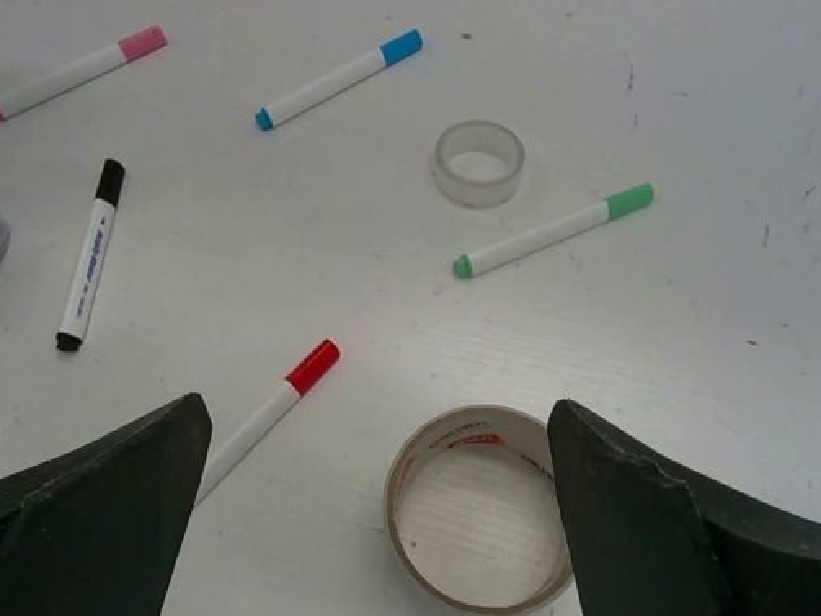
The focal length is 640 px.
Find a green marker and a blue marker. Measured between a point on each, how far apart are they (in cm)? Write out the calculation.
Green marker: pixel (554, 229), depth ≈ 35.6 cm
Blue marker: pixel (337, 80), depth ≈ 40.6 cm
Difference across the image ≈ 16.3 cm
Depth difference = 40.6 - 35.6 = 5.0 cm
Total distance = √(difference across the image² + depth difference²) = √(16.3² + 5.0²) = 17.0 cm
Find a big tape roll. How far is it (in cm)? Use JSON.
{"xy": [482, 512], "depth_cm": 29.8}
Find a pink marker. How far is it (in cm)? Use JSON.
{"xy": [75, 74], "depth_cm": 41.9}
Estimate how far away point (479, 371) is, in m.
0.328
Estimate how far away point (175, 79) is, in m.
0.421
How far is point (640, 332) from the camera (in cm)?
33.4
